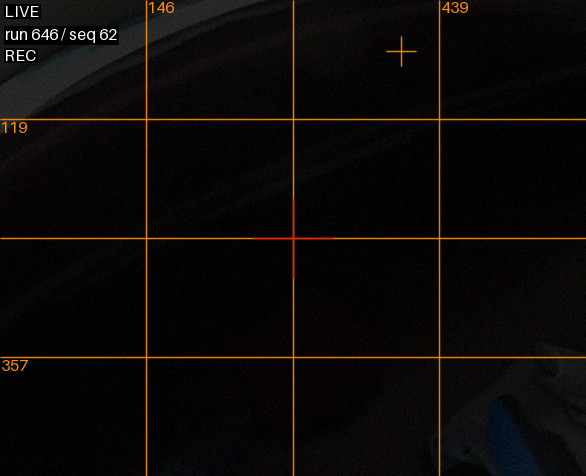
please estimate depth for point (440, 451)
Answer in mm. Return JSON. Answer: {"result_mm": 164}
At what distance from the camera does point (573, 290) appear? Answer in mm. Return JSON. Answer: {"result_mm": 223}
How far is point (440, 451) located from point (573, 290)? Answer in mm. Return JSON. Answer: {"result_mm": 142}
